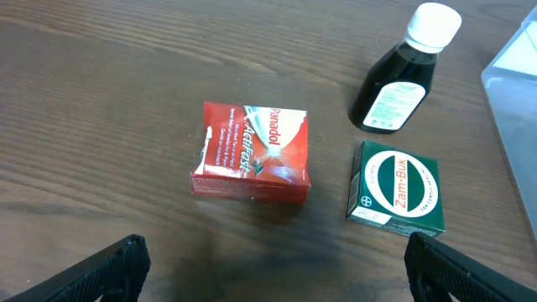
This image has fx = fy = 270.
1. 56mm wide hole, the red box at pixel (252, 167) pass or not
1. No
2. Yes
1.
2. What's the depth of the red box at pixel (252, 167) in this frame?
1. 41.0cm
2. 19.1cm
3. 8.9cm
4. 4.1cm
2.
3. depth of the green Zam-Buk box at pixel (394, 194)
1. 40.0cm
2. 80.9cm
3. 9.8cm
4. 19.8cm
4.
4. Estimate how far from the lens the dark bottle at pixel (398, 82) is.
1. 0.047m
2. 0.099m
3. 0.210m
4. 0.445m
3.
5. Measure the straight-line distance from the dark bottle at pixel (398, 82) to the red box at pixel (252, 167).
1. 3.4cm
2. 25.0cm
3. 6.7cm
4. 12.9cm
4.
